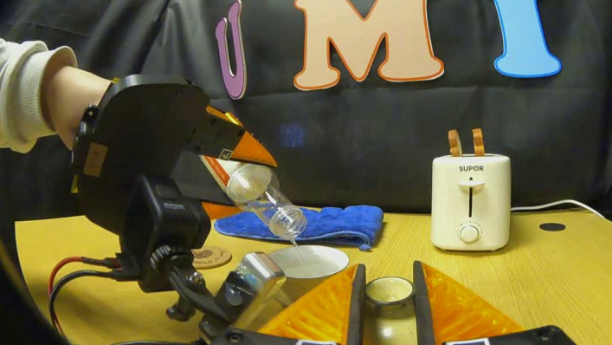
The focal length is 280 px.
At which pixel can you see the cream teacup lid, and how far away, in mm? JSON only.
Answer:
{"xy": [389, 314], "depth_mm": 110}

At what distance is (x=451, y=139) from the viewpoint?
17.52 inches

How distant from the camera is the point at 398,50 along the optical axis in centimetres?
58.4

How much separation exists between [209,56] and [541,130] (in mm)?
1106

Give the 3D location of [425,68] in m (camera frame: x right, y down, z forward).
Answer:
(0.269, -0.279, 0.560)

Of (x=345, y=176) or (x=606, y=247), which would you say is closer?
(x=606, y=247)

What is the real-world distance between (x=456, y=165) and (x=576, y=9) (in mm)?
589

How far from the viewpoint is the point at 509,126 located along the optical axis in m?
0.479

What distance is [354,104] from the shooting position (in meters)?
0.668

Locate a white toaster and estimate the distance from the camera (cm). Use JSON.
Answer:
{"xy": [471, 201], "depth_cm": 35.2}

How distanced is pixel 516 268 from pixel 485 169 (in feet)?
0.567

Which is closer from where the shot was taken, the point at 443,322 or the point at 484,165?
the point at 443,322

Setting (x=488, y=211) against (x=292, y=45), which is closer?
(x=488, y=211)

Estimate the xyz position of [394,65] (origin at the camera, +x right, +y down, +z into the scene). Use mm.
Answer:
(202, -294, 596)

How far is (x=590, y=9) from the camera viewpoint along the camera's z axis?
0.272 m

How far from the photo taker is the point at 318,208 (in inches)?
31.77

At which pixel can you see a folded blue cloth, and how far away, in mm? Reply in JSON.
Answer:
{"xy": [322, 223], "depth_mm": 519}

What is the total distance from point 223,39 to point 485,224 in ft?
3.286

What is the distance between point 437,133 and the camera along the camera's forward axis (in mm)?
580

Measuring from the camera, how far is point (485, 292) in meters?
0.246
